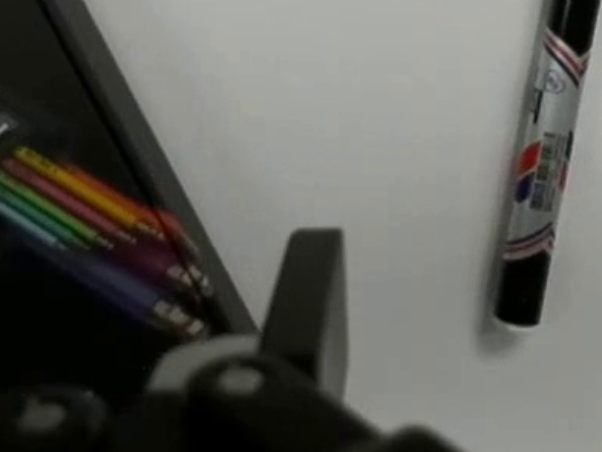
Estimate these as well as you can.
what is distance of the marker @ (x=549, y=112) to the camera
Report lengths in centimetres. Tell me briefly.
Along the camera's viewing axis, the marker @ (x=549, y=112) is 35 centimetres out.
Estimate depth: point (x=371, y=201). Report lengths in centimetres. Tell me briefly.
Point (x=371, y=201) lies at roughly 37 centimetres from the camera.
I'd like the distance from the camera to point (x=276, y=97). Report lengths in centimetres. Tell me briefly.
Point (x=276, y=97) lies at roughly 36 centimetres from the camera.
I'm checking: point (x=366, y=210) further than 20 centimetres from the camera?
yes
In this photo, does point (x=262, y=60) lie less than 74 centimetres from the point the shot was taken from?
yes
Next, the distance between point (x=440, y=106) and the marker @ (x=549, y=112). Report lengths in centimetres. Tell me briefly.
The Euclidean distance from point (x=440, y=106) to the marker @ (x=549, y=112) measures 4 centimetres.
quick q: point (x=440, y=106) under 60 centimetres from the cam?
yes
